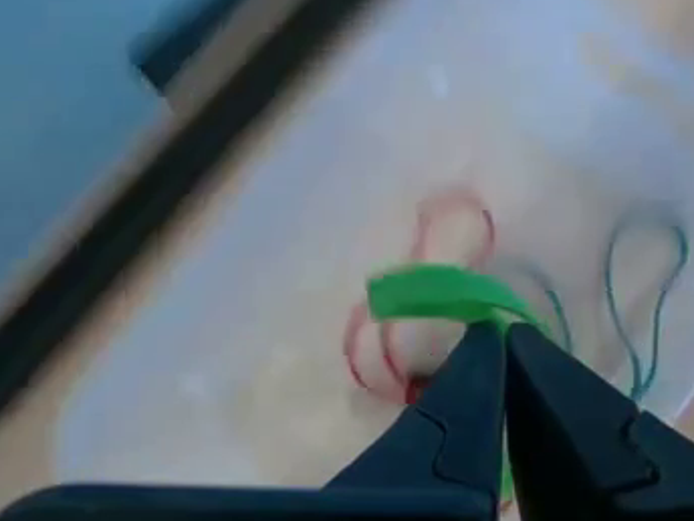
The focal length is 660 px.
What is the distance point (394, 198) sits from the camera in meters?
0.24

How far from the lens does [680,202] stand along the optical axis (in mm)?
230

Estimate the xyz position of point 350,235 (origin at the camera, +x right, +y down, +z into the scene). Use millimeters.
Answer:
(2, -10, 247)

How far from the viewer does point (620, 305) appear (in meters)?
0.23

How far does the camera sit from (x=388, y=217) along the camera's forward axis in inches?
9.66

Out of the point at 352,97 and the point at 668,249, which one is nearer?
the point at 668,249

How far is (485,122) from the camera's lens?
24.2 cm

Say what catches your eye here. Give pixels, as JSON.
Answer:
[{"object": "green rubber band", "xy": [442, 293]}]

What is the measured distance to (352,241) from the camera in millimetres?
247

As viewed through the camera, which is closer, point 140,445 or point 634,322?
point 634,322

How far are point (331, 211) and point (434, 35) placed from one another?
0.258 ft

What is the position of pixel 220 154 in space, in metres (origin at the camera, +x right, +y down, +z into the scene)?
(-0.048, -0.041, 0.258)

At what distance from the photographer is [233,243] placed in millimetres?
255

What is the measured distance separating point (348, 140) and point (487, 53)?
0.207 ft

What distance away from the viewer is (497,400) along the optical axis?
2.94 inches

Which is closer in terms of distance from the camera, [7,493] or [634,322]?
[634,322]

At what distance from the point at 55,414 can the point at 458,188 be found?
17.5 centimetres

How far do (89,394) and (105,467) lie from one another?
28 millimetres
